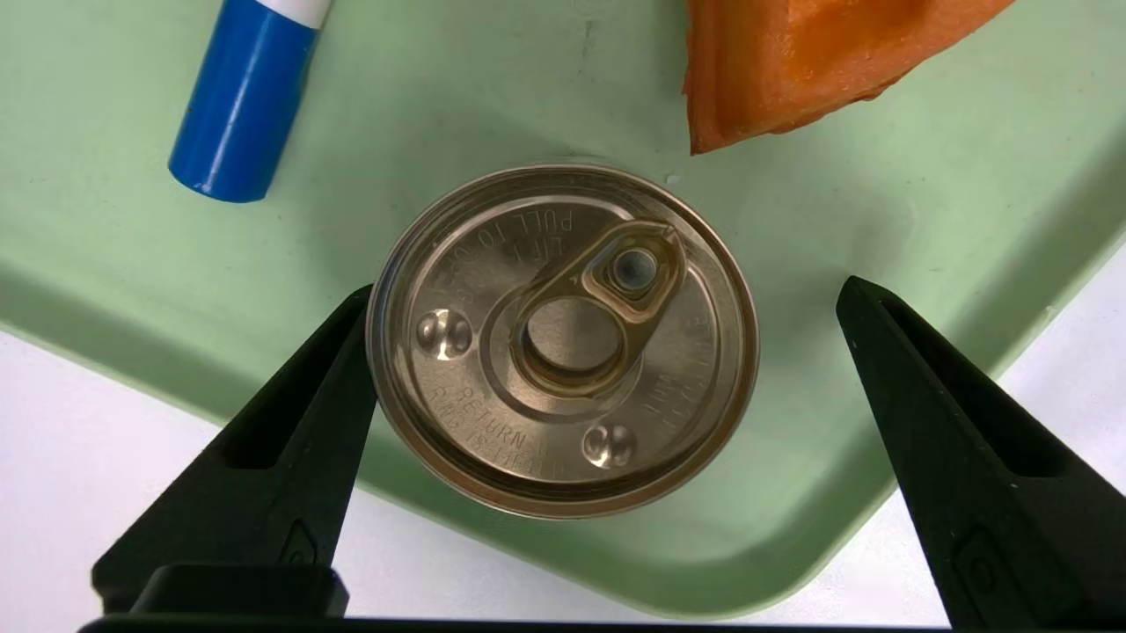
Checking the green tray against the gold-lidded food can, the farther from the camera turns out to be the green tray.
The width across the gold-lidded food can works out to 6.6 cm.
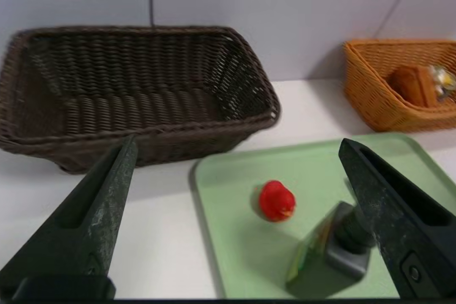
Checking the small red rubber duck against the dark basket, the farther from the camera turns out to be the dark basket.
The width across the small red rubber duck works out to 4.7 cm.
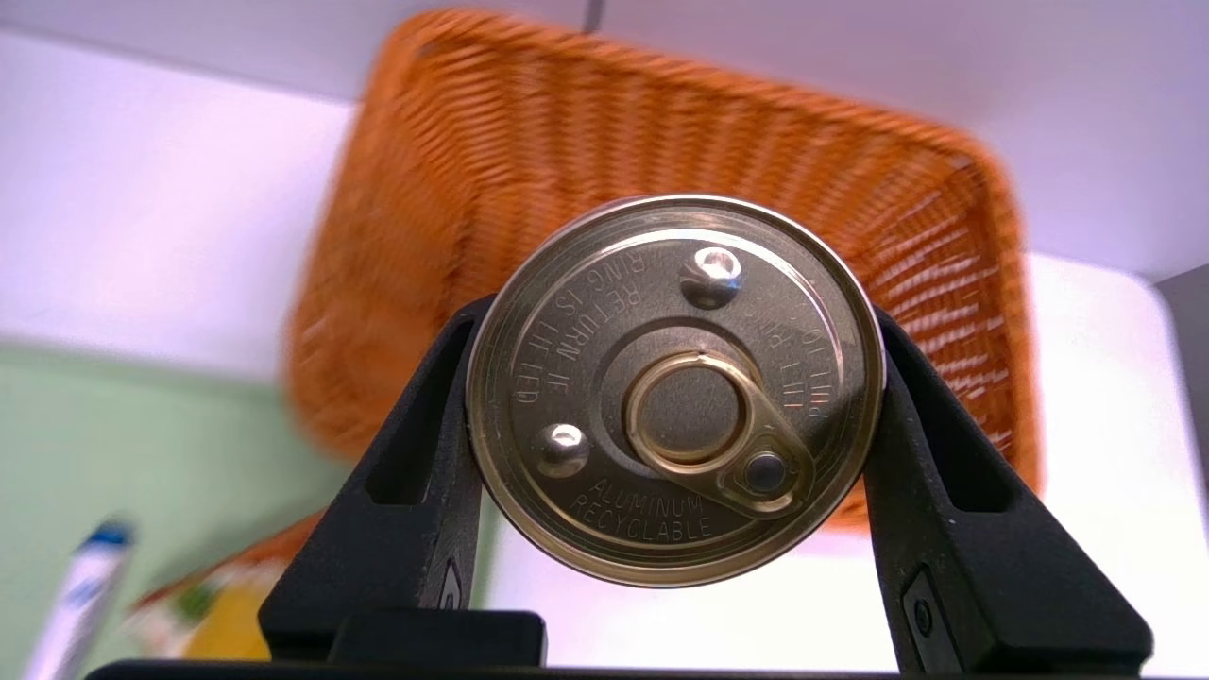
Checking the gold-lidded food can against the orange basket, the farther from the camera turns out to be the orange basket.
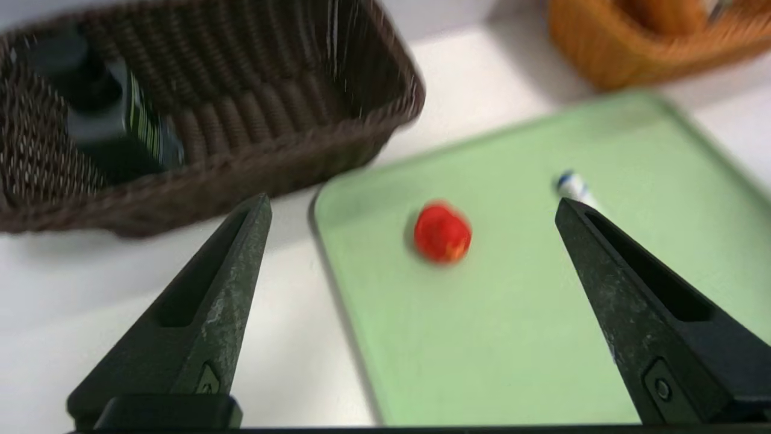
Checking the black cap against the small red rubber duck, the farther from the camera turns out to be the small red rubber duck.
